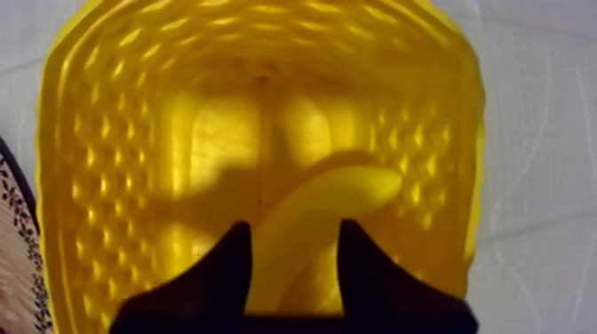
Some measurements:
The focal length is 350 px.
Question: the depth at pixel (151, 155)?
Answer: Around 0.195 m

Question: What's the range from the camera to pixel (554, 46)?
Answer: Around 0.245 m

Question: How much deeper does pixel (351, 123) sit in the image than pixel (57, 99)?
Answer: Around 0.109 m

Question: Estimate the distance between the camera and pixel (79, 151).
Answer: Around 0.132 m

Question: Pixel (331, 131) is how far from the camera?
Answer: Around 0.223 m

